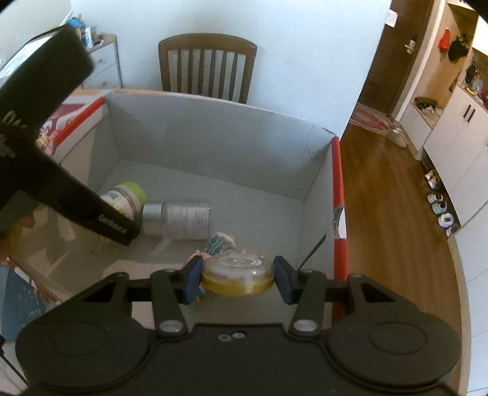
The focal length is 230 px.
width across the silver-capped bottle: 3.8 cm
